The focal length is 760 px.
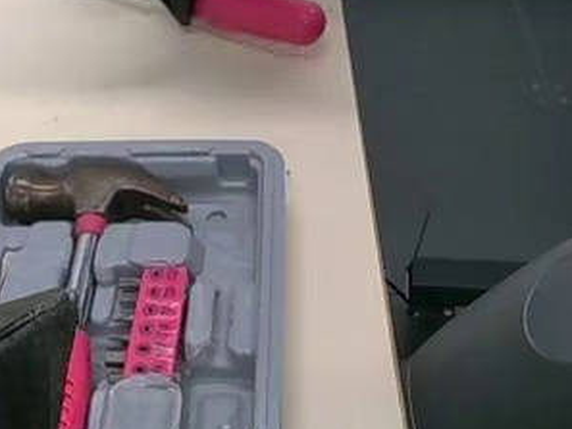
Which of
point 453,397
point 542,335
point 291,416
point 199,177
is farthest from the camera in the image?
point 453,397

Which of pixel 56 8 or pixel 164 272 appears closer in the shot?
pixel 164 272

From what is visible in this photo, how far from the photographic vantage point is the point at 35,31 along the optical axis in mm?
401

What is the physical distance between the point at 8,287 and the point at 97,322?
0.114 ft

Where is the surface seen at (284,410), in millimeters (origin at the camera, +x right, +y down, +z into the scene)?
(-1, 65, 249)

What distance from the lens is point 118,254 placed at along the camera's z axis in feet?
0.90

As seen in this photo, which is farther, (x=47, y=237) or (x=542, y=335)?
(x=542, y=335)

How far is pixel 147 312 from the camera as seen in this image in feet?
0.84

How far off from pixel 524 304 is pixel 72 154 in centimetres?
22.3

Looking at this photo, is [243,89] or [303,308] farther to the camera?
[243,89]

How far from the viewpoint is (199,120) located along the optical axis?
34.9cm

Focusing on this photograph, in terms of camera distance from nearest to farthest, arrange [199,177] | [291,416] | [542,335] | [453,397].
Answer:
1. [291,416]
2. [199,177]
3. [542,335]
4. [453,397]

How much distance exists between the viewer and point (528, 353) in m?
0.36

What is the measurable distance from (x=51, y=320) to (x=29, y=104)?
293 mm

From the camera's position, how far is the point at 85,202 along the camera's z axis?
0.955ft

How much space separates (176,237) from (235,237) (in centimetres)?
2.4

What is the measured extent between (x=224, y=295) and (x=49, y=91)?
16.1cm

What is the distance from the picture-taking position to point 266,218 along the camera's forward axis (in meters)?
0.28

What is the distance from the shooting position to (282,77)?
0.37 metres

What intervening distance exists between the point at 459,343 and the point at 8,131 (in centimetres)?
25.5

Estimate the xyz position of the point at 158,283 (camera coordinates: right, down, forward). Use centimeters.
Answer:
(-4.5, 2.5, 26.5)

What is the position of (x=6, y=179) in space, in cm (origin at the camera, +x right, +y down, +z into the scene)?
(-11.3, -1.4, 30.5)

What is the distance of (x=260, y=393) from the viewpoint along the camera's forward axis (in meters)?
0.23
